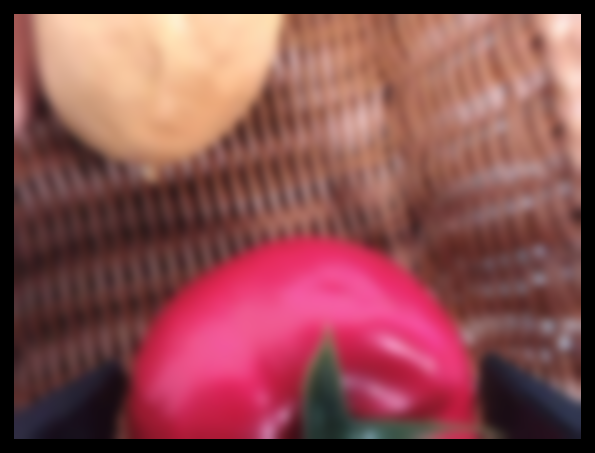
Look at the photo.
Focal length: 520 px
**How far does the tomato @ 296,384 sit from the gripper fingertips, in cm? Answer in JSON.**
{"value_cm": 3.0}

